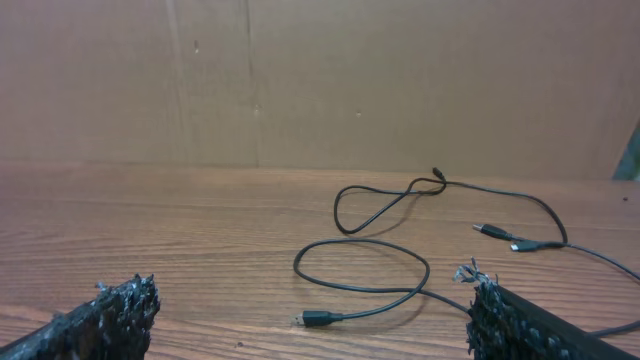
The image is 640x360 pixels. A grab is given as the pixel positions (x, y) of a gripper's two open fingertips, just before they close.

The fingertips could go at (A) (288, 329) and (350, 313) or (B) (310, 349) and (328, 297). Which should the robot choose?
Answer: B

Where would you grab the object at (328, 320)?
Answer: [[326, 309], [330, 334]]

